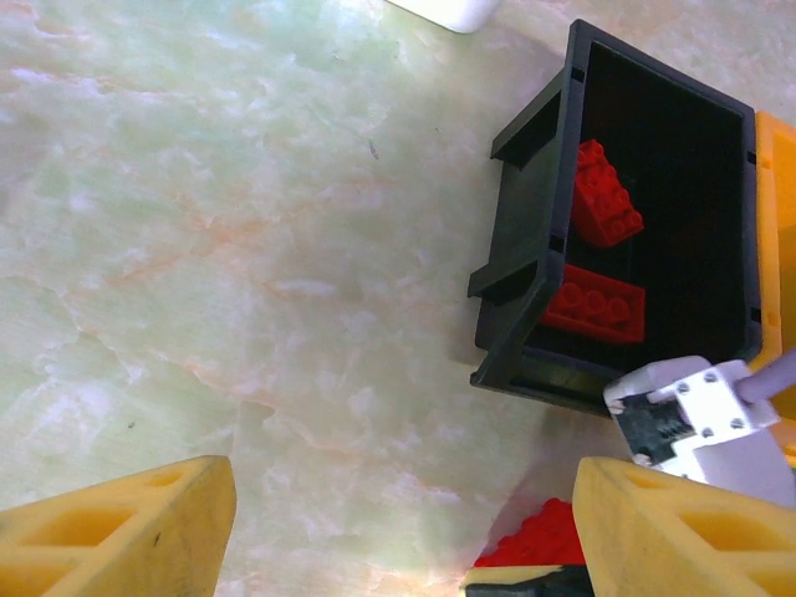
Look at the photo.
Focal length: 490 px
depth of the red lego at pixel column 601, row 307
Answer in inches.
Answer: 10.6 in
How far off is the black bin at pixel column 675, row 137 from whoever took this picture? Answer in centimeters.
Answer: 28.6 cm
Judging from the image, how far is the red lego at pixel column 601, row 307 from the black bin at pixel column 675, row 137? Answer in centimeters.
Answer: 11.4 cm
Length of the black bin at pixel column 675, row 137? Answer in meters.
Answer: 0.184 m
